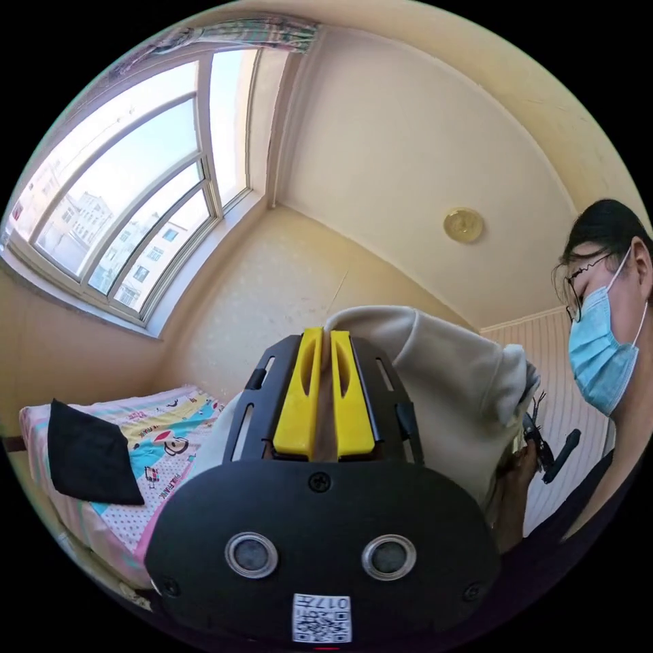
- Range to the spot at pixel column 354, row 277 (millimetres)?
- 2122 mm
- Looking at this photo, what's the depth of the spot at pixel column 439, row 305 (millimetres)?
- 2381 mm
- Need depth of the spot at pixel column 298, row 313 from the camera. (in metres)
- 1.917 m
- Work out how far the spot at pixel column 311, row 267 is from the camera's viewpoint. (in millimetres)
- 2033 mm
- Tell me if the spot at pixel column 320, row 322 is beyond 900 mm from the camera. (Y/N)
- Y
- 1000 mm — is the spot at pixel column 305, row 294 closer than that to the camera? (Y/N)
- N
